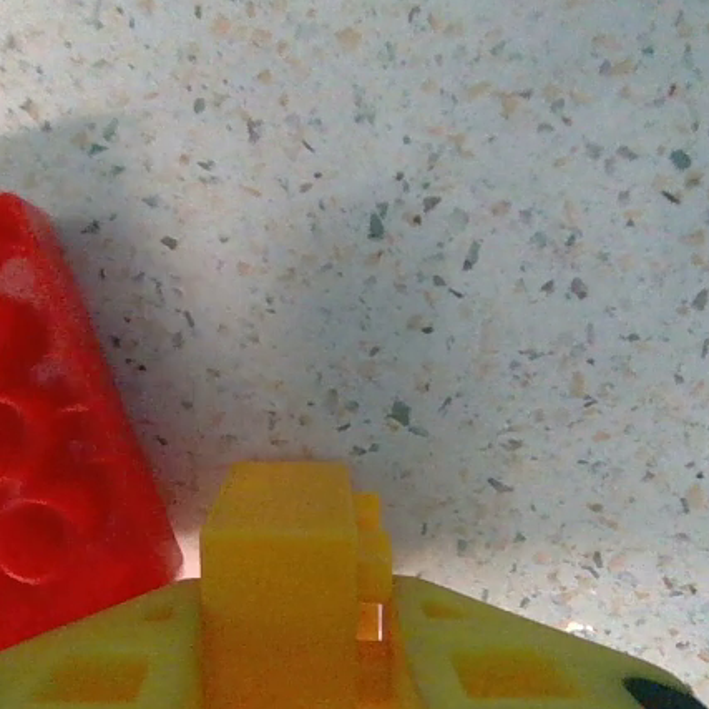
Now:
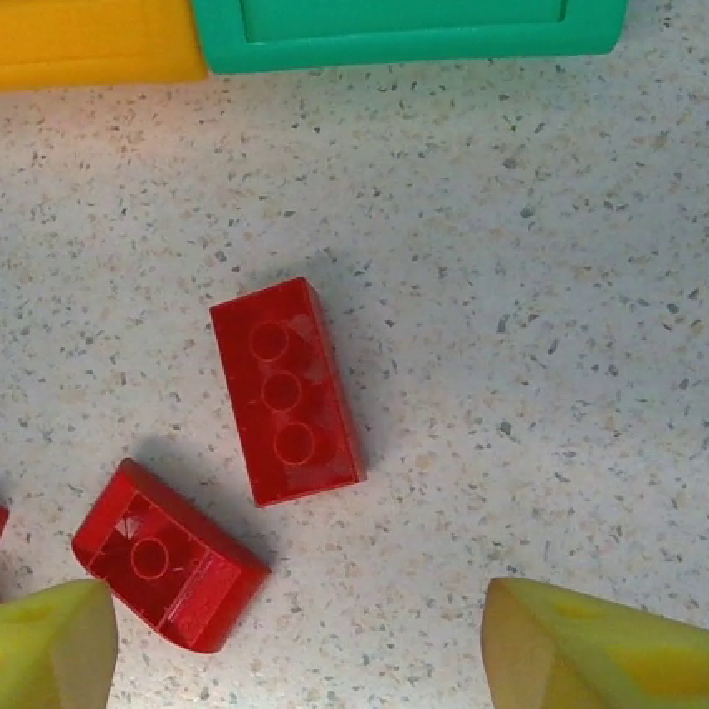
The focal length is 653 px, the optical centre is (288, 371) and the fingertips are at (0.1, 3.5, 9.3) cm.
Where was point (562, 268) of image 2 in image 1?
[478, 98]
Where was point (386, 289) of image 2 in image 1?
[153, 176]
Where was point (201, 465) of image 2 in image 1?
out of view
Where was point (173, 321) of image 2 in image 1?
out of view
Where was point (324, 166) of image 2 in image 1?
out of view
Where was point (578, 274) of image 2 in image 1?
[510, 108]
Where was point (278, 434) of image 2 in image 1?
out of view
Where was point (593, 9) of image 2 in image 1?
out of view
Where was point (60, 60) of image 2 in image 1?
out of view
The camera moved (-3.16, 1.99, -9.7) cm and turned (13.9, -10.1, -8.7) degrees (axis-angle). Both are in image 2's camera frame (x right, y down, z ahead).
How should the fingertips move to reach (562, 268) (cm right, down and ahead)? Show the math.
Same point in image 1: (478, 98)
Lens distortion: small
With the camera's turn undone = (478, 98) rotated by (-13.9, 10.1, 8.7) degrees = (622, 297)
Parallax in x = 622 - 562 = 60 px
Pixels from centre = 622 - 288 = 334 px
Depth = (focal length * move right - pixels from centre * move ahead) / parallax = (653 * (-3.16) - 334 * (-9.7)) / 60 = (-2063.48 - (-3239.8)) / 60 = 1176.32 / 60 = 19.6 cm
Right of the camera = (x - centre x) * depth / focal length = (562 - 288) * 19.6 / 653 = 8.2 cm
Down from the camera = (y - centre y) * depth / focal length = (268 - 371) * 19.6 / 653 = -3.1 cm
Offset = (right, down, depth) - fingertips = (8.2, -3.1, 19.6) - (0.1, 3.5, 9.3) = (8.1, -6.6, 10.3) cm
Between the fingers? no
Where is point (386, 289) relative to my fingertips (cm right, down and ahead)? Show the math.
Same point in image 1: (153, 176)
Lens distortion: small
With the camera's turn undone = (153, 176) rotated by (-13.9, 10.1, 8.7) degrees = (291, 333)
Parallax in x = 291 - 386 = -95 px
Pixels from centre = 291 - 288 = 3 px
Depth = (focal length * move right - pixels from centre * move ahead) / parallax = (653 * (-3.16) - 3 * (-9.7)) / (-95) = (-2063.48 - (-29.1)) / (-95) = -2034.38 / (-95) = 21.4 cm
Right of the camera = (x - centre x) * depth / focal length = (386 - 288) * 21.4 / 653 = 3.2 cm
Down from the camera = (y - centre y) * depth / focal length = (289 - 371) * 21.4 / 653 = -2.7 cm
Offset = (right, down, depth) - fingertips = (3.2, -2.7, 21.4) - (0.1, 3.5, 9.3) = (3.1, -6.2, 12.1) cm
Between the fingers? no
